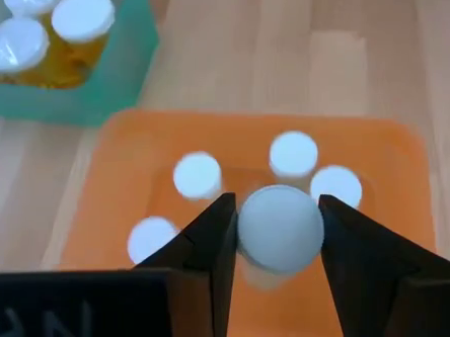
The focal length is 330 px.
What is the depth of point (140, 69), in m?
0.28
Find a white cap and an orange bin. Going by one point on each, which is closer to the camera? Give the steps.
White cap: pixel (83, 12), depth ≈ 24.0 cm
Orange bin: pixel (147, 139), depth ≈ 21.0 cm
Depths: 21.0 < 24.0
Closer: orange bin
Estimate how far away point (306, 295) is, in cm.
21.2
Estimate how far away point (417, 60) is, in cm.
27.6
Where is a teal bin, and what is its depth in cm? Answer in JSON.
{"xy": [83, 104], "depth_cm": 23.2}
